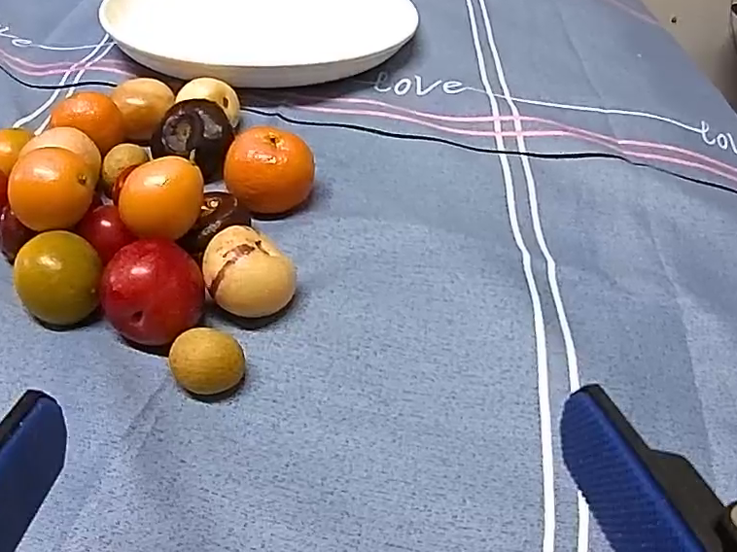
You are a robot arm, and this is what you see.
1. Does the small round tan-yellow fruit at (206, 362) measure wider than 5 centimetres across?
No.
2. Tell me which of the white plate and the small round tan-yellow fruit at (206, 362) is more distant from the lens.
The white plate.
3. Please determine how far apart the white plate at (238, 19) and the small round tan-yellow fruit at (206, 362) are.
~36.4 centimetres.
